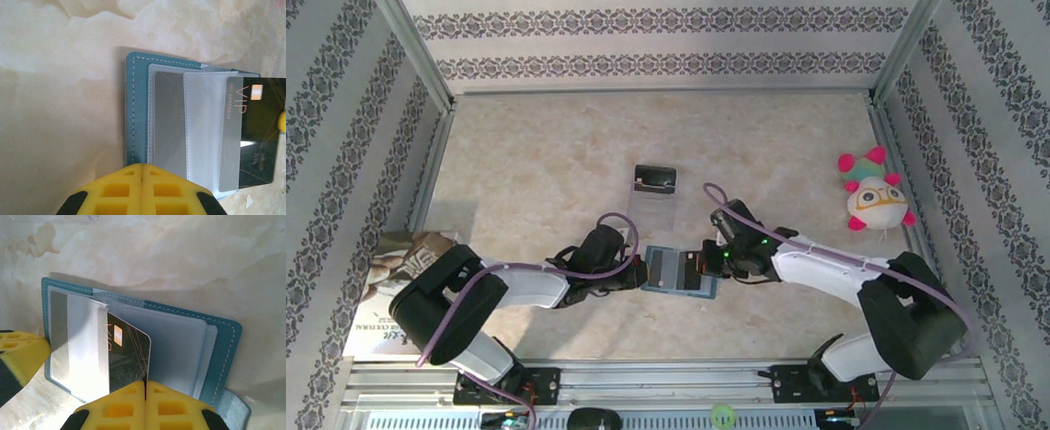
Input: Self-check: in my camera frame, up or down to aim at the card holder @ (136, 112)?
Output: up
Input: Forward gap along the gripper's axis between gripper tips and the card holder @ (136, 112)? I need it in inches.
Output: approximately 0.4 inches
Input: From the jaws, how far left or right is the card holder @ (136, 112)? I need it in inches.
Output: left 0.1 inches
